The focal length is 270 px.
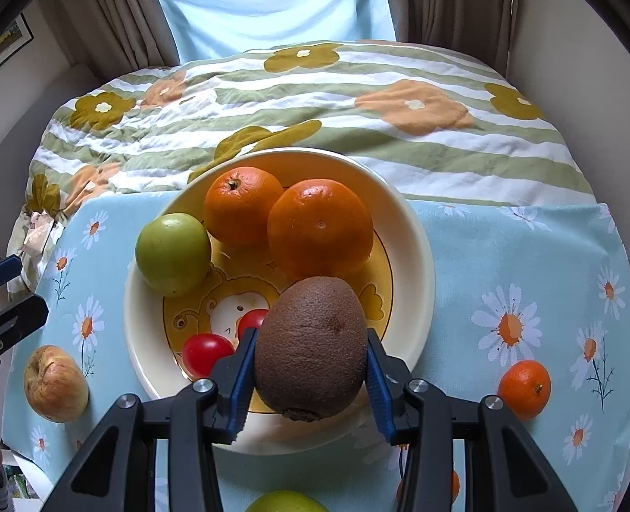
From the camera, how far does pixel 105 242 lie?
22.7cm

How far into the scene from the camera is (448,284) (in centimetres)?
16.1

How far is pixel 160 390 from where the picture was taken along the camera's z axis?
121 mm

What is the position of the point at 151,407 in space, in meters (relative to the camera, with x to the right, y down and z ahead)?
(-0.053, 0.048, 0.063)

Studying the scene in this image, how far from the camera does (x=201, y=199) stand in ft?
0.627

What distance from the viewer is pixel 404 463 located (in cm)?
11.4

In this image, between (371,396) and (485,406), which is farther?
(371,396)

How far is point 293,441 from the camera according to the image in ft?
0.332

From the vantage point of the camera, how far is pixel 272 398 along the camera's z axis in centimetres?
8.9

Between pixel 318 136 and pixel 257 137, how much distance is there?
0.149 m

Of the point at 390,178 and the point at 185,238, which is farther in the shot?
the point at 390,178

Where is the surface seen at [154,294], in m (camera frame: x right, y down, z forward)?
(-0.118, 0.027, 0.168)

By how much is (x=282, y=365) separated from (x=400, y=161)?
0.463 meters

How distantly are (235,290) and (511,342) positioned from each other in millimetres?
194

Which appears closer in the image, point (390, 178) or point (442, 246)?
point (442, 246)

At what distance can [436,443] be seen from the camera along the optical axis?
1.94 inches

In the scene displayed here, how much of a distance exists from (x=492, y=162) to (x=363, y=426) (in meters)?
0.533

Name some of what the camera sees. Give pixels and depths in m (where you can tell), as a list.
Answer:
- kiwi (312, 347): 0.091 m
- small orange (524, 389)
- bowl (411, 233): 0.145 m
